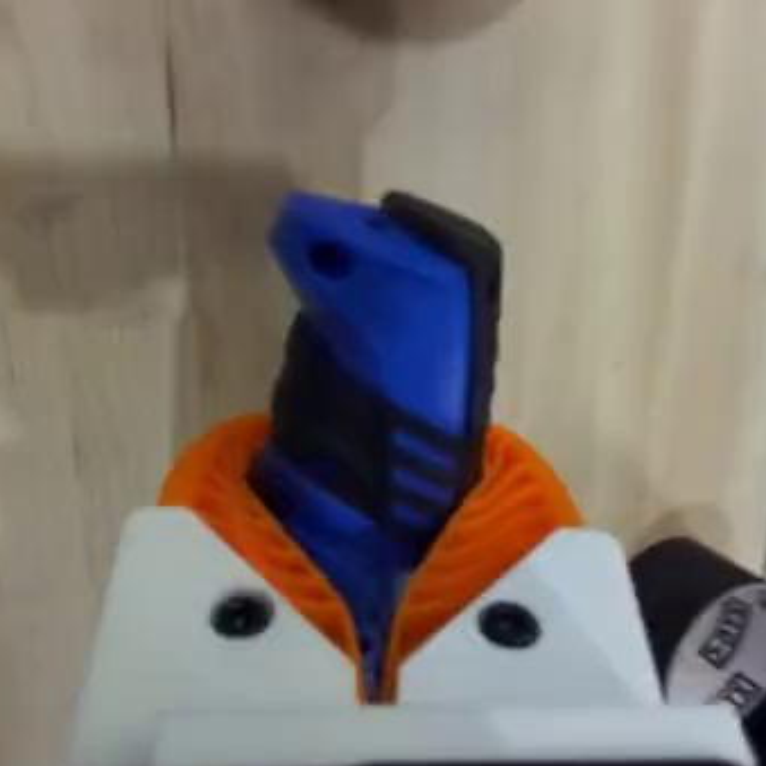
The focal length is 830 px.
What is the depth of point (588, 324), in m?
0.38
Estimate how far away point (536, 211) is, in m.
0.35
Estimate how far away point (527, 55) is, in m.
0.33
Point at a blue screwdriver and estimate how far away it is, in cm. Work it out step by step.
Pixel: (371, 385)
Edges: (267, 437), (481, 453)
Size in the image = sqrt((481 - 267)^2 + (453 - 437)^2) = 215 px
True size ≈ 4.2 cm
Distance from the camera = focal length * true size / size in the image = 830 * 4.2 / 215 = 16.2 cm
